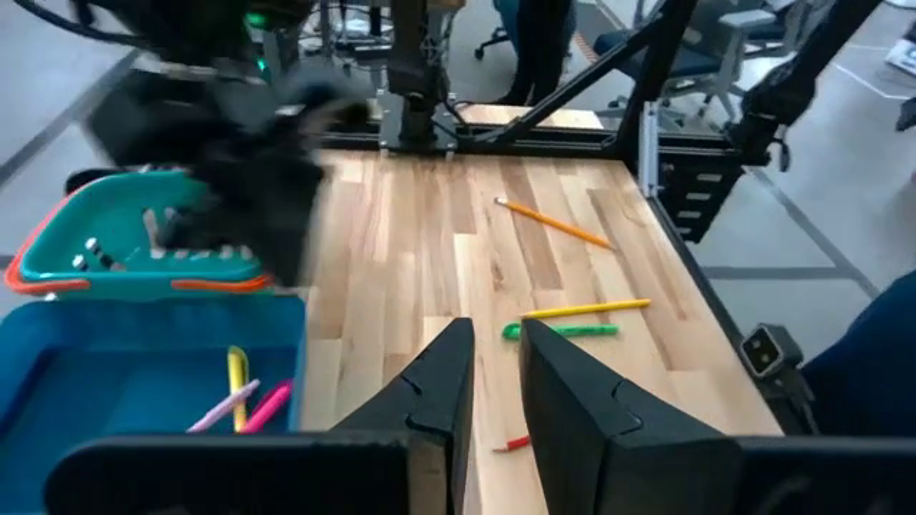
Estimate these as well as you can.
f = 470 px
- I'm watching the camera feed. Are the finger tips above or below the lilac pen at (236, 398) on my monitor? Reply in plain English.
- In the image, the finger tips are above the lilac pen at (236, 398).
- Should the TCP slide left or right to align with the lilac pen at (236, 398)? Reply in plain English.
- Aligning the TCP with the lilac pen at (236, 398) requires a shift to the left.
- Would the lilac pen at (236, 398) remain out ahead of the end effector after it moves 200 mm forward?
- yep
